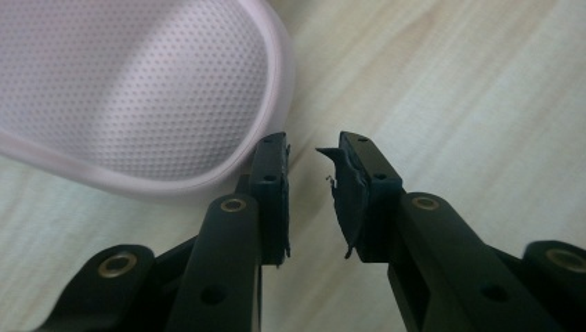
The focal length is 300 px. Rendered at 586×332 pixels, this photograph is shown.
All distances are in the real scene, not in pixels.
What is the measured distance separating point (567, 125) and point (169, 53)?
162mm

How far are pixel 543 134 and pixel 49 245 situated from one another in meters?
0.21

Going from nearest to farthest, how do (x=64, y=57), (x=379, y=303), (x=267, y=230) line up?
(x=267, y=230) < (x=64, y=57) < (x=379, y=303)

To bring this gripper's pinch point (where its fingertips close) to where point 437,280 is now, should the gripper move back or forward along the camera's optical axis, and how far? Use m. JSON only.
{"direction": "back", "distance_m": 0.051}

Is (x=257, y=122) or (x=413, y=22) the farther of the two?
(x=413, y=22)

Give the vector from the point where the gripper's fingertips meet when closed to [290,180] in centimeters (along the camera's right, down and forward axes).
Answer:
(-0.6, 1.1, 1.7)

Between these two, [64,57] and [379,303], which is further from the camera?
[379,303]

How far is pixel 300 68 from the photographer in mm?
124

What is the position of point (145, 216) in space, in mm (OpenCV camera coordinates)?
(-60, 20, 122)

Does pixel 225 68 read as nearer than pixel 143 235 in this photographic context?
Yes

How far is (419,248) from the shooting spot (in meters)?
0.06

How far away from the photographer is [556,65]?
0.13 metres

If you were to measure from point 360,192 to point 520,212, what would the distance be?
0.09m

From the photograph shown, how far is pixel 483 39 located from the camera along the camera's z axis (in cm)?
12.7

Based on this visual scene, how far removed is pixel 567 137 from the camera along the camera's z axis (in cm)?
12.9

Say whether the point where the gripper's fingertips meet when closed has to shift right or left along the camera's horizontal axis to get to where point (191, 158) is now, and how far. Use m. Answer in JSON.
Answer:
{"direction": "left", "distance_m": 0.038}

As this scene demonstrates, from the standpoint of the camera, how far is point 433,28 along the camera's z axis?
0.13 metres

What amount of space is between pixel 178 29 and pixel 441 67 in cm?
10.4

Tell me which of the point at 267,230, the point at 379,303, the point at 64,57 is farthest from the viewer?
the point at 379,303

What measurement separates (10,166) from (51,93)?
5.1cm

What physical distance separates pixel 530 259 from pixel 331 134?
7.9 centimetres

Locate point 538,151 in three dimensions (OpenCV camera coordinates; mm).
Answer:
(106, -6, 129)

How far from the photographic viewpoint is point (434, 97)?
0.13 m

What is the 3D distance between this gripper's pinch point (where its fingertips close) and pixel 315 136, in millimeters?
19

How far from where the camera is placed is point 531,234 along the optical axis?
0.421ft

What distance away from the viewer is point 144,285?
0.06 meters

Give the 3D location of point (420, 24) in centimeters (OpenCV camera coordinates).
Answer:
(5.4, -6.0, 12.6)
